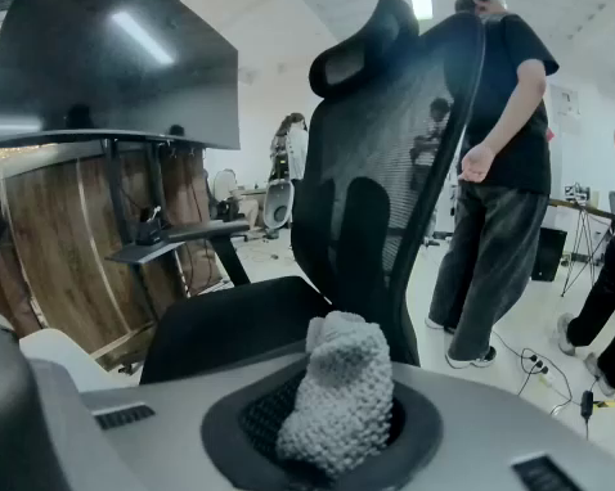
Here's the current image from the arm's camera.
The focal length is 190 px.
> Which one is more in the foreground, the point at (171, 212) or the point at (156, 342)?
The point at (156, 342)
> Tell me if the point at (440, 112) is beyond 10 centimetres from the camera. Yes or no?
Yes
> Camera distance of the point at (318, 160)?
49.7 centimetres
